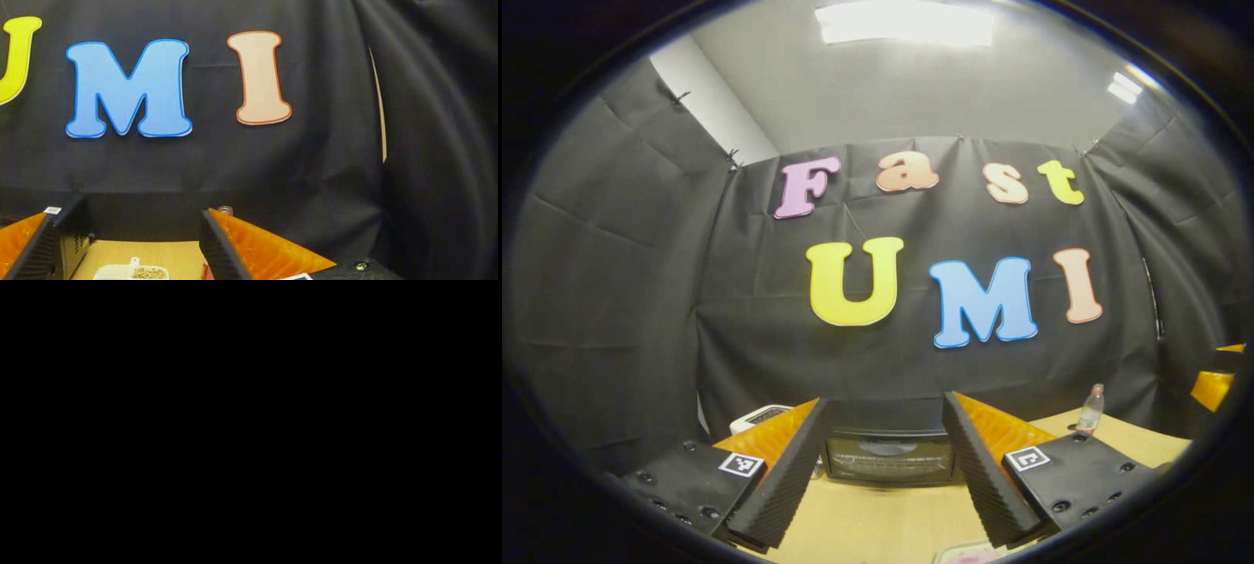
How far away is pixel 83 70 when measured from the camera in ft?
2.131

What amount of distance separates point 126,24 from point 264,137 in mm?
511

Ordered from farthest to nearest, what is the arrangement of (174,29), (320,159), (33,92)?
1. (320,159)
2. (174,29)
3. (33,92)

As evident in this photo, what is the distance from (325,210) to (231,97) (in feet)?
1.592

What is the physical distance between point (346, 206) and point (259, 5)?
74.6cm

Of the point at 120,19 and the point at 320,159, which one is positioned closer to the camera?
the point at 120,19

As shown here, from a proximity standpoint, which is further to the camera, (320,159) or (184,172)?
(320,159)

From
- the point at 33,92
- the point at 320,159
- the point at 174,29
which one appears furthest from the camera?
the point at 320,159

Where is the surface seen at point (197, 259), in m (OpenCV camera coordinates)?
(-0.094, 0.327, 0.673)

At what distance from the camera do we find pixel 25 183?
1.993 ft

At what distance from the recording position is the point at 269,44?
2.726ft

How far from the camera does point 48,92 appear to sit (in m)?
0.623

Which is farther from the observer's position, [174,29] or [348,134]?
[348,134]

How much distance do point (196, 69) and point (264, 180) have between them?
38.4 cm

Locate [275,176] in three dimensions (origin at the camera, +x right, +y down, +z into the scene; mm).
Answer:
(79, 115, 832)

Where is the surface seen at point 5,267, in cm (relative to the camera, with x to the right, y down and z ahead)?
(-7.8, 5.9, 7.3)

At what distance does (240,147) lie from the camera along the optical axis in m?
0.793

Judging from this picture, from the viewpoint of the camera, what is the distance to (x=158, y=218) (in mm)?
729

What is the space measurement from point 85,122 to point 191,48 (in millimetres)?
358

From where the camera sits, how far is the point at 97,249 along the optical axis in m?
0.640

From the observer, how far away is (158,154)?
2.369ft

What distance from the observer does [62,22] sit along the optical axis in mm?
631

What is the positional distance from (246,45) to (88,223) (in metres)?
0.671
